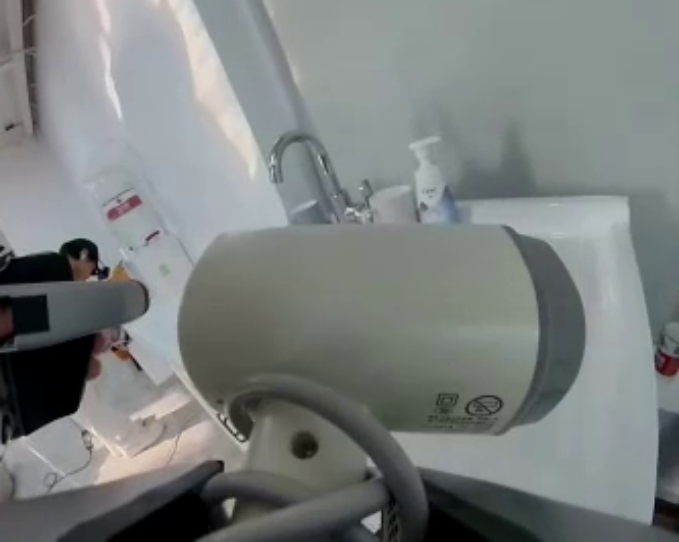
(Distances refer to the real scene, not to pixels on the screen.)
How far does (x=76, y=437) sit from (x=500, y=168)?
272.4cm

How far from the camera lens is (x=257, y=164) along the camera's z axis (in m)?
0.840

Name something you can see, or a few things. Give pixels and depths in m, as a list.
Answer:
- hair dryer [368,327]: 0.084 m

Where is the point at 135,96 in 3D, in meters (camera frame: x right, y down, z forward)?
(-0.809, -0.754, 1.057)

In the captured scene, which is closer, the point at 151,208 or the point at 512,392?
the point at 512,392

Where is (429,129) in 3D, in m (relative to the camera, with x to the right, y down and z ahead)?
(0.199, -0.313, 0.661)

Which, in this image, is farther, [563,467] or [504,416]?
[563,467]

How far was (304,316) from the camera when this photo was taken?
85 millimetres

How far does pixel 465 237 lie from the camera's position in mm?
98

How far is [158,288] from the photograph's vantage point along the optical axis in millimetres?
1487

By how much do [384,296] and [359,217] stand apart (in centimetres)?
56.3

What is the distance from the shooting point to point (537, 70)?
1.571 ft

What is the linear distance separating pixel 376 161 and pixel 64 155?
3.655 metres

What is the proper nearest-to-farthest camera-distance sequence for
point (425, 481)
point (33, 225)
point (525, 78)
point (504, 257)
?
1. point (425, 481)
2. point (504, 257)
3. point (525, 78)
4. point (33, 225)

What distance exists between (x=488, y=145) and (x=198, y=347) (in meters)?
0.685

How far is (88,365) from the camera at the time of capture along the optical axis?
0.150 metres

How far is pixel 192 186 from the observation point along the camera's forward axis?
1.147 metres

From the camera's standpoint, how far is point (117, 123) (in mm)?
1298
